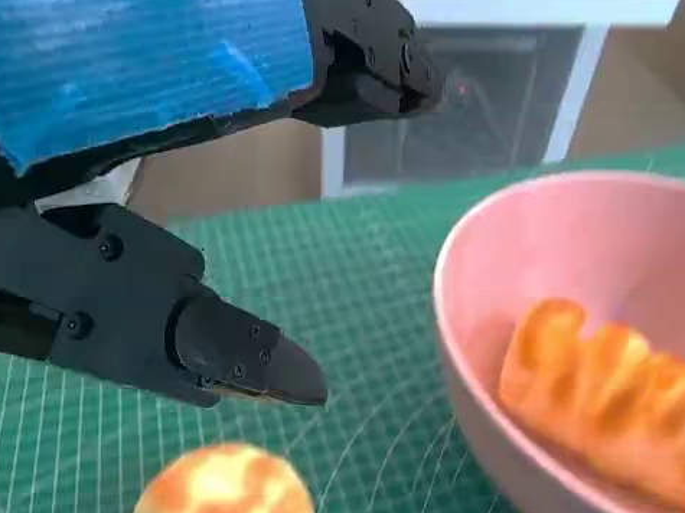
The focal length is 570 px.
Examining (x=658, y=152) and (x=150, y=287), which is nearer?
(x=150, y=287)

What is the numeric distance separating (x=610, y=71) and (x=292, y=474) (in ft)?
8.482

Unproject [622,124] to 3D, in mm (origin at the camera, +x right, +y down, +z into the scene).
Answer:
(996, -470, 2029)

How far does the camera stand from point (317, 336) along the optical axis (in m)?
0.329

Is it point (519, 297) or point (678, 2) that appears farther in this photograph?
point (678, 2)

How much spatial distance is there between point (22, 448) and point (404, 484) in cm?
18.4

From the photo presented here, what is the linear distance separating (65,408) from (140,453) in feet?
0.168

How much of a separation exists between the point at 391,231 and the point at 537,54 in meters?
1.094

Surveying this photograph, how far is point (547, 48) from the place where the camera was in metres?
1.291

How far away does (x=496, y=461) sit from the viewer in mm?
197

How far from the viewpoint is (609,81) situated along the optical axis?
2.301 m

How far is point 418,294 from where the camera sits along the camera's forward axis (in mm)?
359

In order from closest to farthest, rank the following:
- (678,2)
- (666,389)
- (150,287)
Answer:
(150,287) → (666,389) → (678,2)

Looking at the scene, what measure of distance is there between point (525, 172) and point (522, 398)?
0.272m

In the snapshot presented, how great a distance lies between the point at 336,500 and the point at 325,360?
0.264 ft

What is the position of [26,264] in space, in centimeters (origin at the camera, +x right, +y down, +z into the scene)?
(-4.2, 0.1, 7.4)

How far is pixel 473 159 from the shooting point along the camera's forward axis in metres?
1.476

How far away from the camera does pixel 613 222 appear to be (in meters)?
0.297

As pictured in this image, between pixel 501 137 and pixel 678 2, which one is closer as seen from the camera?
pixel 678 2

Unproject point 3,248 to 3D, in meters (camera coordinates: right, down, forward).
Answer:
(-0.044, -0.001, 0.071)

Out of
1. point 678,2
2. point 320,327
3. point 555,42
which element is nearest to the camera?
point 320,327

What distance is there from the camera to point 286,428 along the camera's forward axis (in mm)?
282

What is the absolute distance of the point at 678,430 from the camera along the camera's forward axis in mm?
232
